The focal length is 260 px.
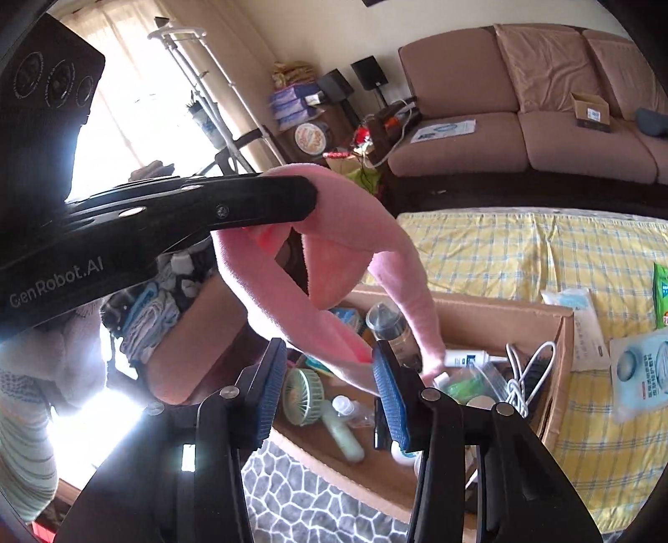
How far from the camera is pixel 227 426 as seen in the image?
6.2cm

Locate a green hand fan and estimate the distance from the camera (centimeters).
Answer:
[302, 390], 31.2 centimeters

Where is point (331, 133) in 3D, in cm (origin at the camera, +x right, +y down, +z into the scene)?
(2.1, -93.9, 149.8)

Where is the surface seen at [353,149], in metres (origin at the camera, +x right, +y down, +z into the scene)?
(0.142, -0.705, 1.293)

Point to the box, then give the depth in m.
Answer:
[464, 307], 0.260 m

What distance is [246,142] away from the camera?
1.062 m

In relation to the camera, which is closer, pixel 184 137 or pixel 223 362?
pixel 223 362

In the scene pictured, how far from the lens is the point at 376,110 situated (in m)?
1.490

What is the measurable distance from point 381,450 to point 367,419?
45 millimetres

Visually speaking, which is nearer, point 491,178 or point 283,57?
point 491,178

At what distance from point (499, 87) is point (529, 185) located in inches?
25.83

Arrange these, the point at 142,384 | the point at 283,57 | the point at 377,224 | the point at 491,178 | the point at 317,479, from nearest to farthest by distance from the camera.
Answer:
the point at 377,224 → the point at 317,479 → the point at 142,384 → the point at 491,178 → the point at 283,57

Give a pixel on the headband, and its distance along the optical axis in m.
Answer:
(346, 238), 0.102 m

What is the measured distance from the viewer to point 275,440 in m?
0.237

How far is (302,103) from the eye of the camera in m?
1.445

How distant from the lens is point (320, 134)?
147.1cm

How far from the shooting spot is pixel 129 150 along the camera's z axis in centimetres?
97.8

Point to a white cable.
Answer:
[528, 368]

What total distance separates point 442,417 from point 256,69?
2.089 m

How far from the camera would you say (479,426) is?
0.061 meters

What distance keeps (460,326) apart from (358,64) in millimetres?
1648
